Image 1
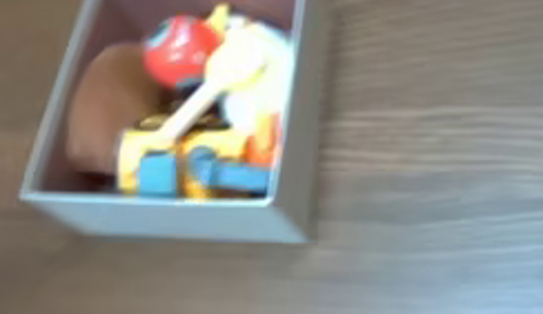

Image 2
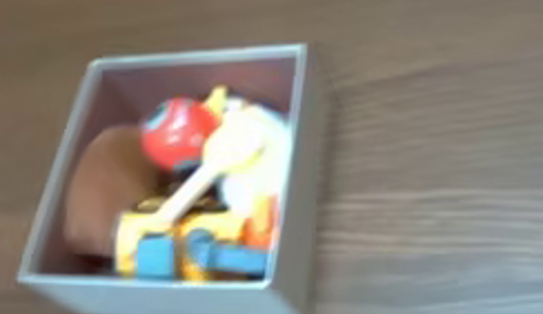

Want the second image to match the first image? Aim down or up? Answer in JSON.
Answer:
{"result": "down"}
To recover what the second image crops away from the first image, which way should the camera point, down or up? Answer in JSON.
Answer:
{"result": "down"}
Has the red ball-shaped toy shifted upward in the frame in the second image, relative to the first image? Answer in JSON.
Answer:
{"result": "no"}
